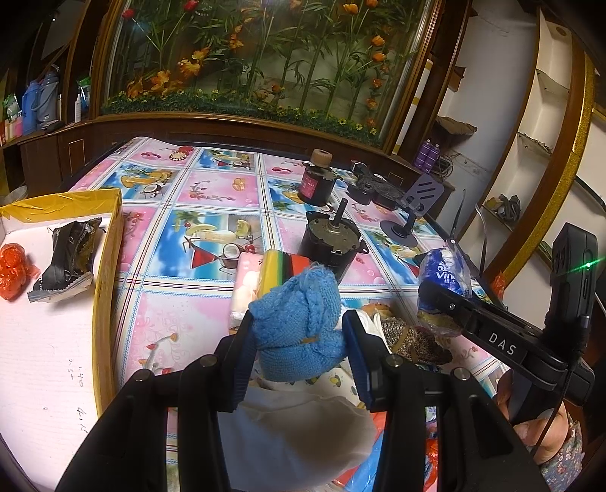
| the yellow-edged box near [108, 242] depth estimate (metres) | 0.159 |
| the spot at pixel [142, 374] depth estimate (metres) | 0.060 |
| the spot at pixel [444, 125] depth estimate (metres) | 1.193 |
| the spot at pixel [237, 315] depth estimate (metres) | 0.168 |
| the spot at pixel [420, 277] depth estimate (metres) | 0.206 |
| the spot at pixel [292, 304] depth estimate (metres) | 0.105 |
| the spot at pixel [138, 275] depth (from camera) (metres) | 0.192 |
